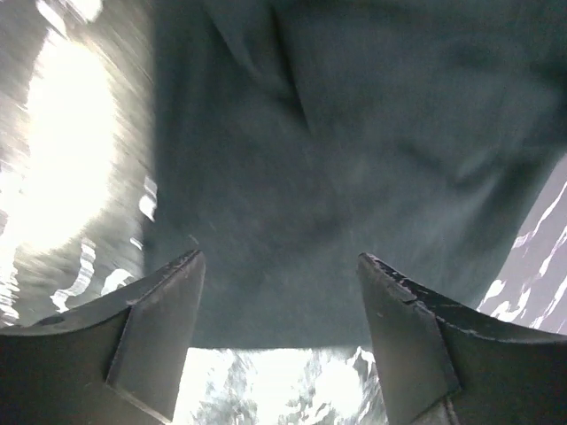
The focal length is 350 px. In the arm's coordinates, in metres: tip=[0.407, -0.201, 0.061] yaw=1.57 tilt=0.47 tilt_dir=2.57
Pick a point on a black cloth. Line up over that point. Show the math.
Black cloth: at (330, 132)
Where the gripper would land: (258, 212)
Offset right in the image ~ 0.037 m
Offset up in the image ~ 0.043 m
Image right, in the arm's axes = (cos(yaw), sin(yaw)) = (cos(1.57), sin(1.57)) = (0.001, 1.000)
Image up, in the arm's axes = (-sin(yaw), cos(yaw)) = (-1.000, 0.001)
Move = offset right * image right + offset up * image up = 0.037 * (0.001, 1.000) + 0.043 * (-1.000, 0.001) = (-0.043, 0.037) m
Target = tip + move = (0.407, -0.201) + (-0.043, 0.037) = (0.364, -0.164) m
Distance to move = sqrt((-0.043)**2 + 0.037**2) = 0.057 m
Lined up before the move (within 0.02 m)? 0.057 >= 0.02, so no
